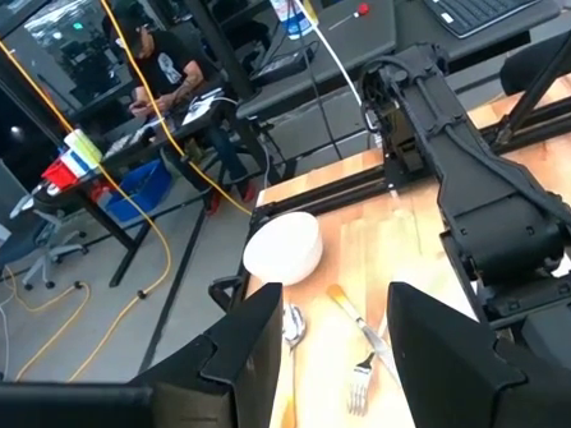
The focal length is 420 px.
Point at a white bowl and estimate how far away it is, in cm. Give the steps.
Pixel: (284, 248)
Endpoints: (252, 273), (318, 229)
Span in pixels = sqrt((318 - 252)^2 + (273 - 229)^2) = 79 px
Physical span ≈ 13.9 cm
Depth = focal length * physical span / span in pixels = 420 * 13.9 / 79 = 73.9 cm
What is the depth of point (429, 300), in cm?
9.3
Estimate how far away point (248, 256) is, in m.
0.758
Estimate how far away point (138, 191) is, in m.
3.515
